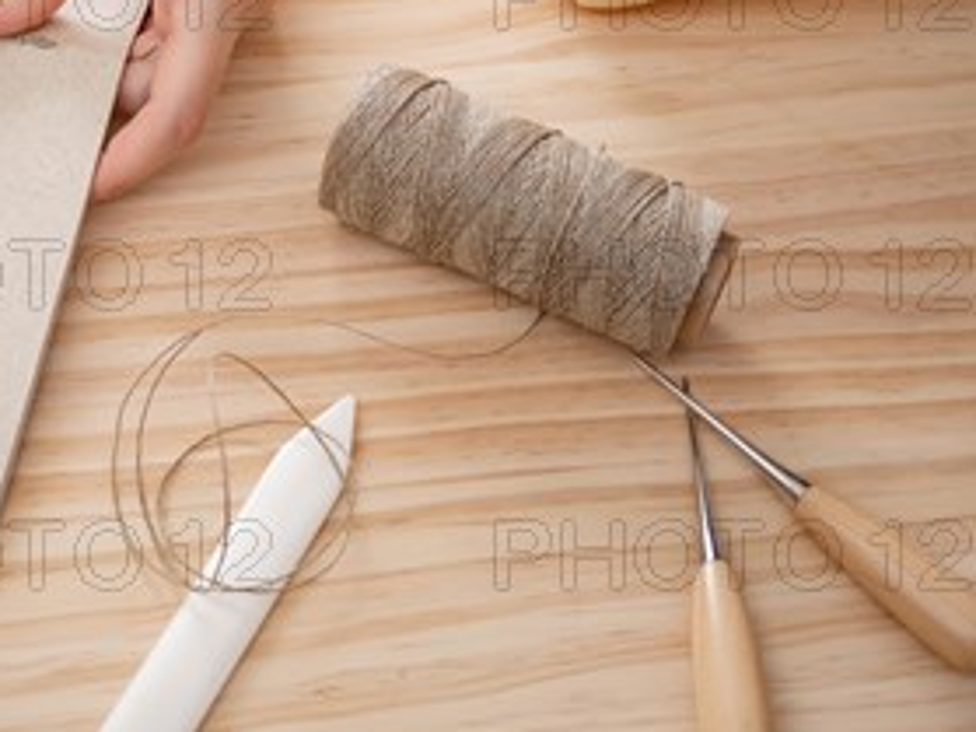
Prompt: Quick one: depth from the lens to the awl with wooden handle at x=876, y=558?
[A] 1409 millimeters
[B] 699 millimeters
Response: [B] 699 millimeters

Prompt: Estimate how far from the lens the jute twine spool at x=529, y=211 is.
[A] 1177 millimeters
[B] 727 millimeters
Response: [B] 727 millimeters

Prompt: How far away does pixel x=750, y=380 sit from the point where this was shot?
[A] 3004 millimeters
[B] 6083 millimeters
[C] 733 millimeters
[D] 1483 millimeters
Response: [C] 733 millimeters

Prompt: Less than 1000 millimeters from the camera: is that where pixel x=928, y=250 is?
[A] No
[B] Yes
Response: [B] Yes

